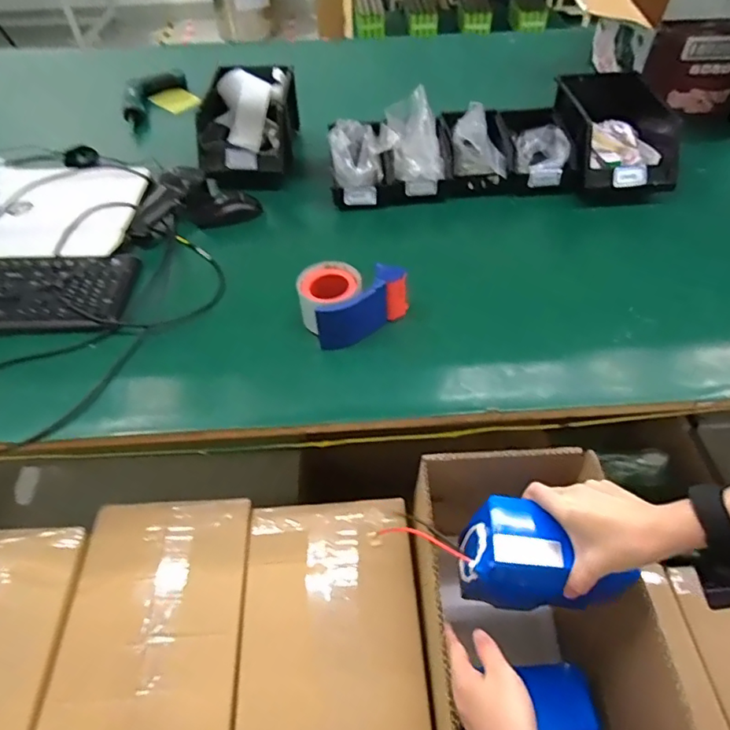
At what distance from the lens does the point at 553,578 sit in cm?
50.9

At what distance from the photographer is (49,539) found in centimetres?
68.1

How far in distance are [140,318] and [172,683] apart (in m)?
0.476

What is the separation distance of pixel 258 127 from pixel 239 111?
0.048 meters

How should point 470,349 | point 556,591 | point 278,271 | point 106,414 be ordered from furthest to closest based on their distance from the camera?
point 278,271 > point 470,349 > point 106,414 > point 556,591

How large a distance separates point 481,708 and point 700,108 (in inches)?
48.12

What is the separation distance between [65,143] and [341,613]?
4.684 feet

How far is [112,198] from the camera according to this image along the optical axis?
36.88 inches

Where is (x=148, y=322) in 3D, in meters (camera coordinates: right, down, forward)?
(-0.312, -0.061, 0.753)

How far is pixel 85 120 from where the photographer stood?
4.578 feet

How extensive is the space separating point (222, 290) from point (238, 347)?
12.1 cm

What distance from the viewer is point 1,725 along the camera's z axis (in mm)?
587

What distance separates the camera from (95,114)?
1.393 meters

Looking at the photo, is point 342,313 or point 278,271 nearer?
point 342,313

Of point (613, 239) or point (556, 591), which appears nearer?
point (556, 591)

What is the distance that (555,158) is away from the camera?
949 millimetres

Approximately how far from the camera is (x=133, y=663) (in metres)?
0.586

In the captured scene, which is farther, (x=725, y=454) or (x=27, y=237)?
(x=725, y=454)

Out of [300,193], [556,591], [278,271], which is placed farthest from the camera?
[300,193]

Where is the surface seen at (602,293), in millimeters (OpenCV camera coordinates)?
(359, -108, 792)

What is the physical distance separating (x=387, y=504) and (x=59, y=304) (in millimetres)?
552

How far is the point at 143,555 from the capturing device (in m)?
0.659

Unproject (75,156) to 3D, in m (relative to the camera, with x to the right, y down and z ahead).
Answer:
(-0.583, -0.419, 1.054)
